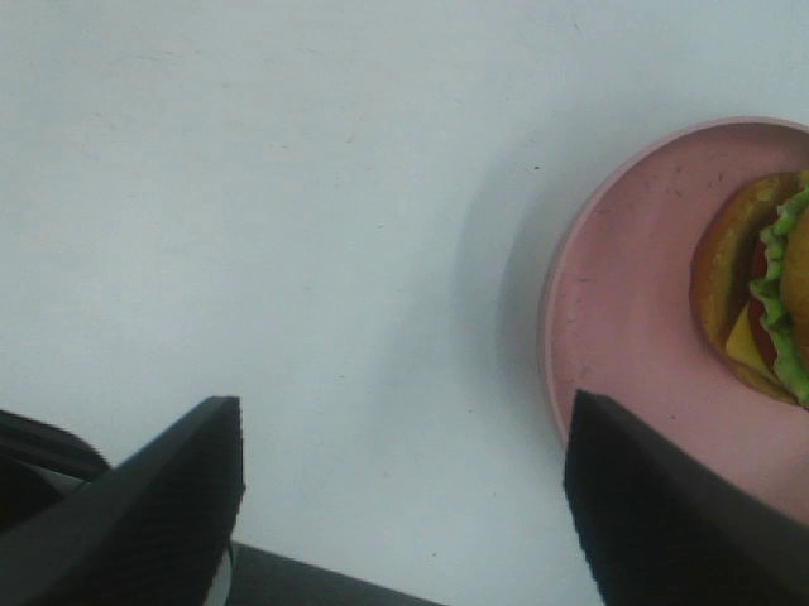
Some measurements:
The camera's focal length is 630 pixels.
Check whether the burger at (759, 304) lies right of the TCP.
yes
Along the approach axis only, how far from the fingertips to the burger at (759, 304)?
About 13.5 centimetres, forward only.
